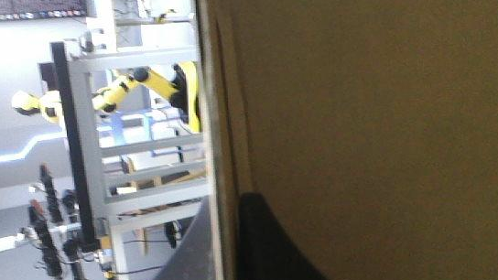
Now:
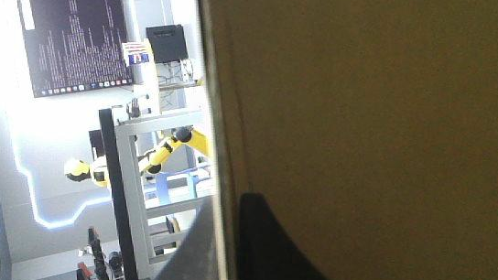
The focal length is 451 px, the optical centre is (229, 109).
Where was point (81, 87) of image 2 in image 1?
[28, 15]
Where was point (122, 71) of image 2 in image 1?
[74, 1]
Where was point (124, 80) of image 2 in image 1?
[76, 12]
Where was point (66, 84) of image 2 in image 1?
[12, 10]
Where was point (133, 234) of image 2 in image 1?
[88, 175]
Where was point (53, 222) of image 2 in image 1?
[1, 156]
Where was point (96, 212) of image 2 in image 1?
[47, 148]
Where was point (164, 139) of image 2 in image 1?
[119, 78]
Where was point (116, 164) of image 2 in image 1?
[70, 101]
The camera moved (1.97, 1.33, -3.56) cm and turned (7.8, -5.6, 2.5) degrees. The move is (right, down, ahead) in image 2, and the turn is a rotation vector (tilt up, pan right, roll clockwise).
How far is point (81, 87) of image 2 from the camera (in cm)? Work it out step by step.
In image 1: (28, 15)
Lens distortion: small
Without the rotation = (28, 15) rotated by (-7.8, 5.6, -2.5) degrees = (79, 87)
Shift in x = 79 − 81 = -2 px, too small to triangulate
Depth by eye ≈ 451.6 cm
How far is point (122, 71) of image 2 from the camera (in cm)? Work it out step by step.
In image 1: (74, 1)
Lens distortion: small
Without the rotation = (74, 1) rotated by (-7.8, 5.6, -2.5) degrees = (122, 72)
Shift in y = 72 − 71 = 1 px, too small to triangulate
Depth by eye ≈ 458.5 cm
